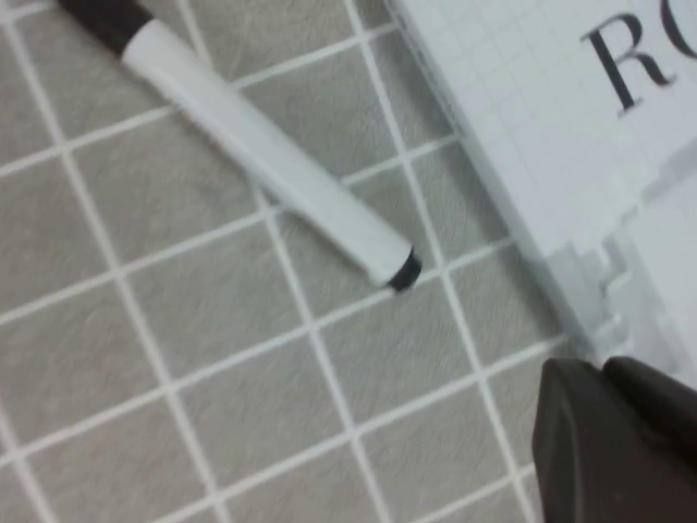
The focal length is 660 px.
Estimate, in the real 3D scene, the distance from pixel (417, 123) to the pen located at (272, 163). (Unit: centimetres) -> approx. 5 cm
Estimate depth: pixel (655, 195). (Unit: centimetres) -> approx. 21 cm
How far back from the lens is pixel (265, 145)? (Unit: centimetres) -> approx. 19 cm
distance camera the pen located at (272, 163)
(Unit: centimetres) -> approx. 19 cm
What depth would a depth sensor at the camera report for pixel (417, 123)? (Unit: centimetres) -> approx. 21 cm
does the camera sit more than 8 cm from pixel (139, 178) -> yep
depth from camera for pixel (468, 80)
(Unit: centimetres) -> approx. 20 cm
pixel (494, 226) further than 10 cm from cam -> yep
